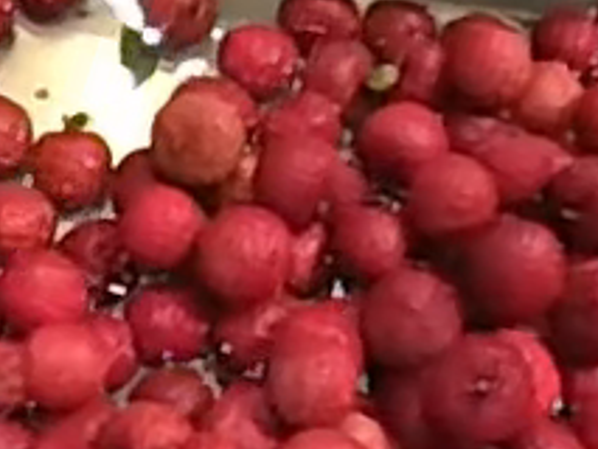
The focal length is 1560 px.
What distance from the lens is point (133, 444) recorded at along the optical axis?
0.53 meters

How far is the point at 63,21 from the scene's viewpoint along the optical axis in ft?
2.14

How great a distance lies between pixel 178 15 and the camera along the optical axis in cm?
63.7

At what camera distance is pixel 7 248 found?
587mm

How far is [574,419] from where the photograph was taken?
0.57m

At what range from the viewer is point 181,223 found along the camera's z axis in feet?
1.89

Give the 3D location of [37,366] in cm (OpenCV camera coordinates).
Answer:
(-9.1, 5.0, 54.3)

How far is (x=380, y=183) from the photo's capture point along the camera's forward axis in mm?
617

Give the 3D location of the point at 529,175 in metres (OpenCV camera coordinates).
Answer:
(0.086, -0.019, 0.602)

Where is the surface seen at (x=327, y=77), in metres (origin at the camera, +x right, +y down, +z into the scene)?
(0.011, -0.059, 0.622)

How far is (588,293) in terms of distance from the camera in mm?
578

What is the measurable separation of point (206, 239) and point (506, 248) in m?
0.11

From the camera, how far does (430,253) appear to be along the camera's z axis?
1.958 ft
